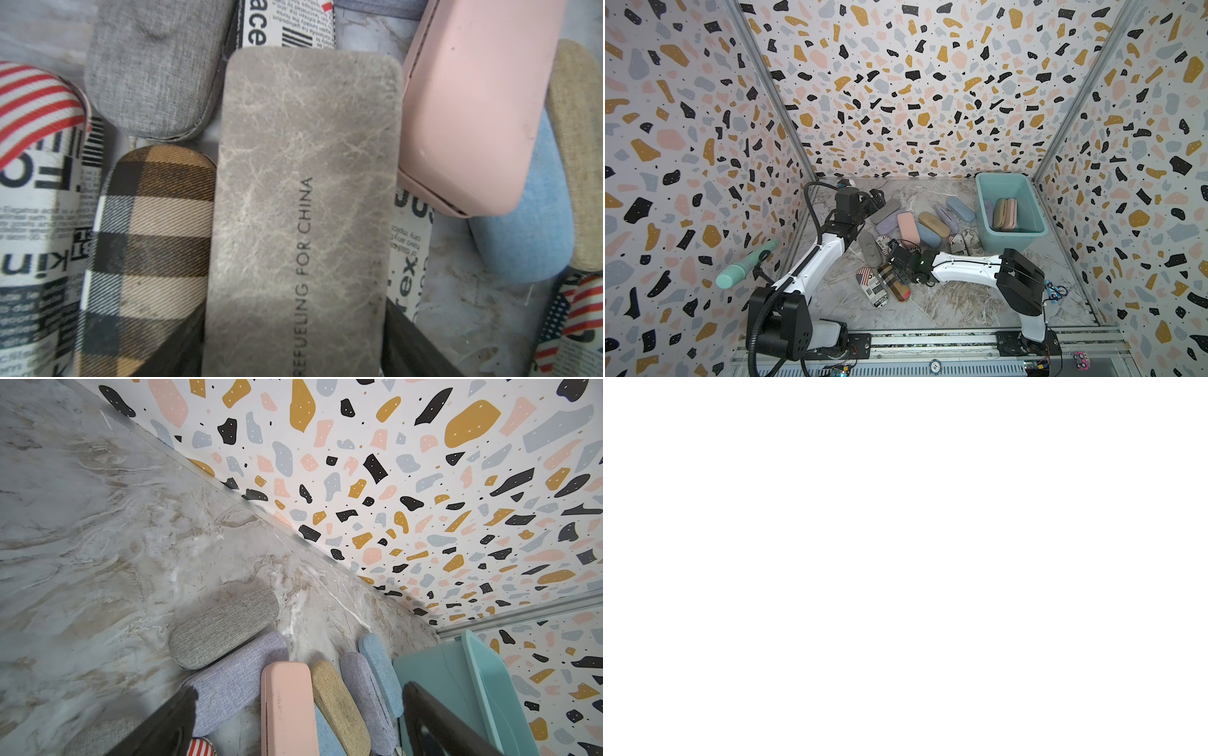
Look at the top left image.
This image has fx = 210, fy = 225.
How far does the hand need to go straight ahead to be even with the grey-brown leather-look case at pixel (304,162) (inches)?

Roughly 0.3 in.

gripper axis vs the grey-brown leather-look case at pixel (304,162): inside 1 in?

No

